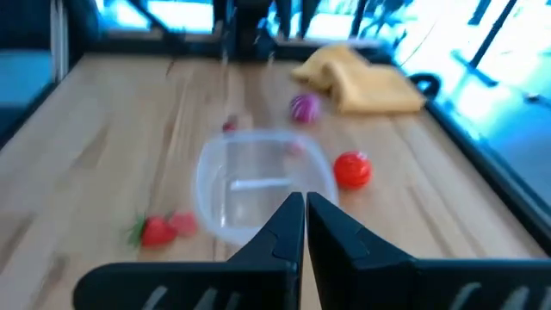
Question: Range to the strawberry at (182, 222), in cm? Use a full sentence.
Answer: The strawberry at (182, 222) has a depth from the camera of 32.8 centimetres.

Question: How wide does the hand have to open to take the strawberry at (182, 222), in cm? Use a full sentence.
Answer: The real width of the strawberry at (182, 222) is roughly 3.1 centimetres.

